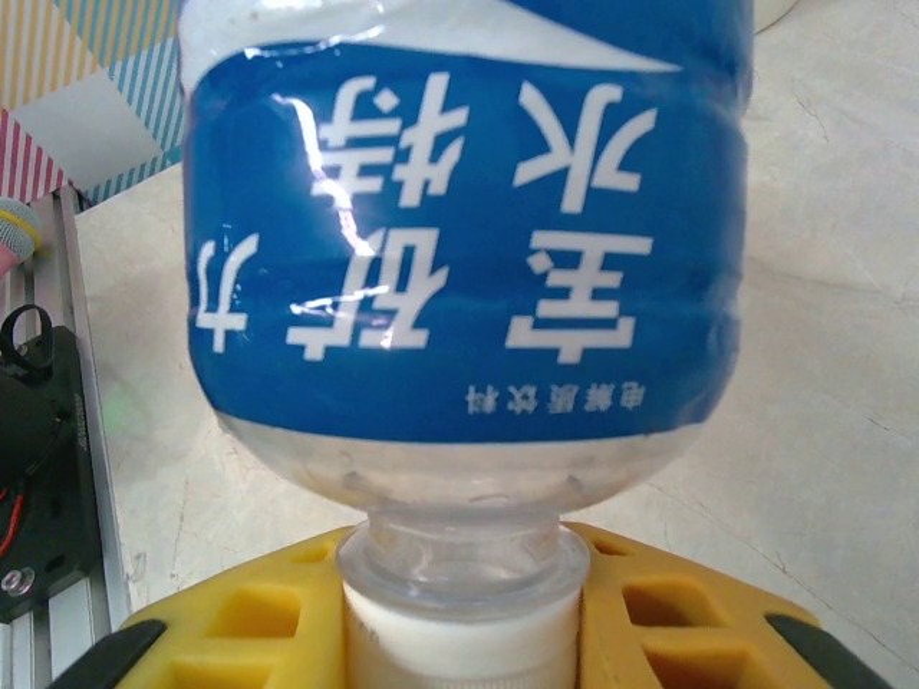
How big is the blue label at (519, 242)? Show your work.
Real span ≈ 6.3 cm
Opposite edges: (187, 245), (742, 240)
Span in pixels = sqrt((742 - 187)^2 + (245 - 240)^2) = 555 px
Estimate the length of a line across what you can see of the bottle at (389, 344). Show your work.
Real span ≈ 6.3 cm
Opposite edges: (190, 344), (737, 344)
Span in pixels = 737 - 190 = 547 px
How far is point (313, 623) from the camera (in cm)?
6.2
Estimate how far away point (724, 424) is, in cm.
25.7
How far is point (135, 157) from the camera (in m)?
0.555
